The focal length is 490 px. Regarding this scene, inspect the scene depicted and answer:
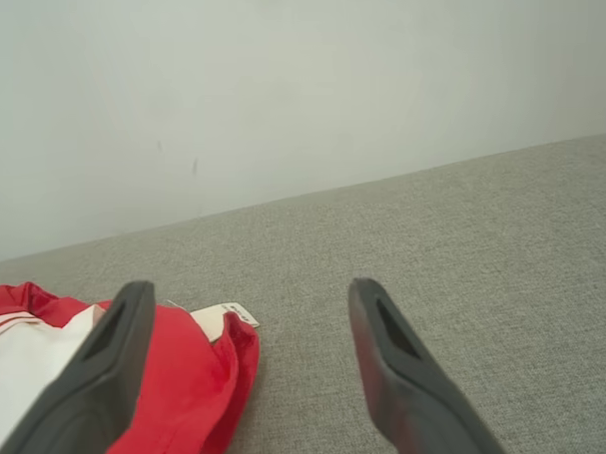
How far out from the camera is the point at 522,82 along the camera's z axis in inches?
21.46

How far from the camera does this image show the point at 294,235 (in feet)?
1.155

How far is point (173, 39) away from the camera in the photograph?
50.3 centimetres

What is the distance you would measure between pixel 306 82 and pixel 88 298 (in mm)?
326

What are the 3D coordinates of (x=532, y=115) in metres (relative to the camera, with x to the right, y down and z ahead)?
(0.253, -0.123, 0.563)

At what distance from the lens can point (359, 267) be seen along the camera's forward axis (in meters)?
0.299

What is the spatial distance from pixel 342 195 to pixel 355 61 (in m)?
0.187

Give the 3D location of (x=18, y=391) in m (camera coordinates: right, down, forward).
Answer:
(-0.135, 0.078, 0.223)

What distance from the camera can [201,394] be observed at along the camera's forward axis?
0.192 m

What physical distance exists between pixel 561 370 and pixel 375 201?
0.651ft

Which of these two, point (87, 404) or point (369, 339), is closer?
point (87, 404)

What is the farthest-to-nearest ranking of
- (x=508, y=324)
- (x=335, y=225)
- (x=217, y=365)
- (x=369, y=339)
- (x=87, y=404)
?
(x=335, y=225) > (x=508, y=324) > (x=217, y=365) > (x=369, y=339) > (x=87, y=404)

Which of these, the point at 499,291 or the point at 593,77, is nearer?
the point at 499,291

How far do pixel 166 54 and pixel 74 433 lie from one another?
0.499 metres

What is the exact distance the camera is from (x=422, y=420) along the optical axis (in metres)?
0.079

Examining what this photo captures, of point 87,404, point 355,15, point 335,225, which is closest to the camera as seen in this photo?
point 87,404

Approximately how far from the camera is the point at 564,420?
0.192 meters

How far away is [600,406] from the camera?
19.5 centimetres

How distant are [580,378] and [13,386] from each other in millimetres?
254

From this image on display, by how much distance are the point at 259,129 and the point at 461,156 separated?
9.19 inches

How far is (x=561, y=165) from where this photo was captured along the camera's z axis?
38.7 cm

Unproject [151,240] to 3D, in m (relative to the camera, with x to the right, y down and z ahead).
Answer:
(-0.124, 0.011, 0.401)

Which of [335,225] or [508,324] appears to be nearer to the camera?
[508,324]
